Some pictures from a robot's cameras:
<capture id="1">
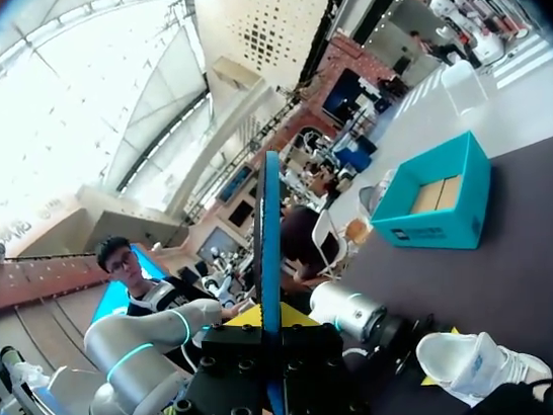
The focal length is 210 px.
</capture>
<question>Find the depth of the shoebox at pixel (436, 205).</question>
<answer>0.57 m.</answer>
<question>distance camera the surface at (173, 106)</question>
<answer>6.51 m.</answer>
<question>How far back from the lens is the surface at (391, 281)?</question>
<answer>0.56 m.</answer>
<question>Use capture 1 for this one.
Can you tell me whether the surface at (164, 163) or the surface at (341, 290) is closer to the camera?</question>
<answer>The surface at (341, 290).</answer>
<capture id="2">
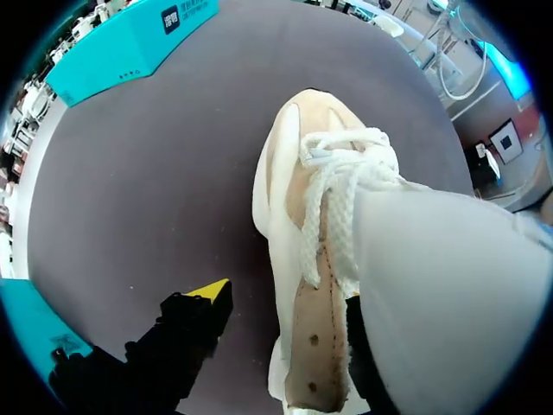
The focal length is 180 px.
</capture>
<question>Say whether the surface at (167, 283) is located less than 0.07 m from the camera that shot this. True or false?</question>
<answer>False.</answer>
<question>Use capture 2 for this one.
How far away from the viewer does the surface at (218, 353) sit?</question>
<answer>0.12 m.</answer>
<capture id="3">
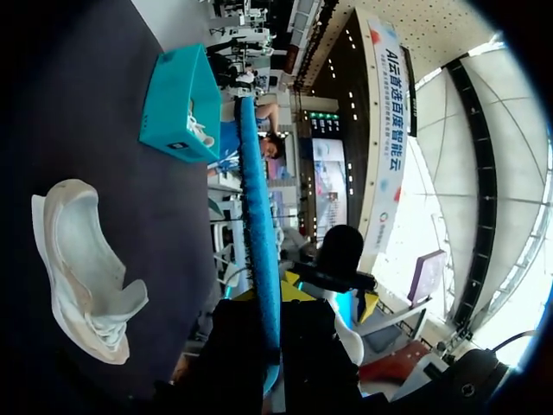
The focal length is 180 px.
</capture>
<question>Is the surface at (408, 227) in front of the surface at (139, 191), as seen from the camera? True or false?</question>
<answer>False.</answer>
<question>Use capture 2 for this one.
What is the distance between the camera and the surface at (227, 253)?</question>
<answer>0.14 m.</answer>
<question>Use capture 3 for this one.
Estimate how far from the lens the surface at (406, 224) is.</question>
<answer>5.14 m.</answer>
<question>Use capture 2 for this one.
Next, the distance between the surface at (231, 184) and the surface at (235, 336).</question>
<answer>0.14 m.</answer>
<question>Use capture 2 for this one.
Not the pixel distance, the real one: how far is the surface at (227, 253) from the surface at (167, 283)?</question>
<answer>0.06 m.</answer>
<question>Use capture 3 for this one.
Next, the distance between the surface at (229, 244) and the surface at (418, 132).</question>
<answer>6.93 m.</answer>
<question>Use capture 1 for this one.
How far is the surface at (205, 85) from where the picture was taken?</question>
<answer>7.24 m.</answer>
